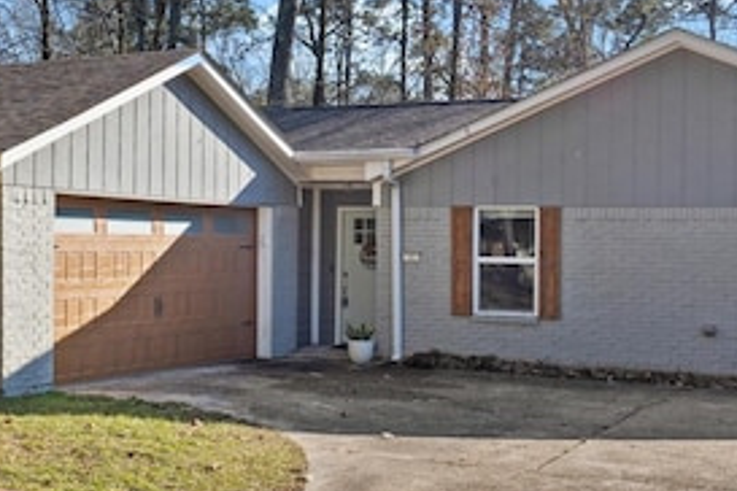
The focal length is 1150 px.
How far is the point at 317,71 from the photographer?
103 feet

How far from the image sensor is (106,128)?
40.0ft

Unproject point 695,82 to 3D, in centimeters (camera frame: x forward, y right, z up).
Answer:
(1375, 382, 192)

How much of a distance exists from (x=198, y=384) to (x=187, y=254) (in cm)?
218

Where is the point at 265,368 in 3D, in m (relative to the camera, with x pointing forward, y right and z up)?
(14.21, -1.28, -1.52)

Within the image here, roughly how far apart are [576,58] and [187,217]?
1664 cm

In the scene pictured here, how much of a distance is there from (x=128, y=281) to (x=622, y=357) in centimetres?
595

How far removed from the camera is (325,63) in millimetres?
31658

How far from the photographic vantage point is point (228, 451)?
846 centimetres

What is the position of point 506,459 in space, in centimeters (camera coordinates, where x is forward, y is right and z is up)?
(868, 102, -160)

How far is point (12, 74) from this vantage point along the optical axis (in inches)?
560

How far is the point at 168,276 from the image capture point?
1372cm

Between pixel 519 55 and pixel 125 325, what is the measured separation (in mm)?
17735

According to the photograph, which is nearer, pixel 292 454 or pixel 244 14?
pixel 292 454

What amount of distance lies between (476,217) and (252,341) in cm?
340

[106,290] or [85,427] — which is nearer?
[85,427]

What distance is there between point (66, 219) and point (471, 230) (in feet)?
17.4

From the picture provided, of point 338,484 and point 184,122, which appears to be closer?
point 338,484

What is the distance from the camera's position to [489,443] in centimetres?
936

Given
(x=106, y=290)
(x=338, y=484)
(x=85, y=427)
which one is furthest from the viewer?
(x=106, y=290)

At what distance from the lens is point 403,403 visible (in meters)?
11.5

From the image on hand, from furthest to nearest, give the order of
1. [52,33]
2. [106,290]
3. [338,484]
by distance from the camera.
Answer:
[52,33] > [106,290] > [338,484]

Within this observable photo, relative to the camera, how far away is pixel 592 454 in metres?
8.95
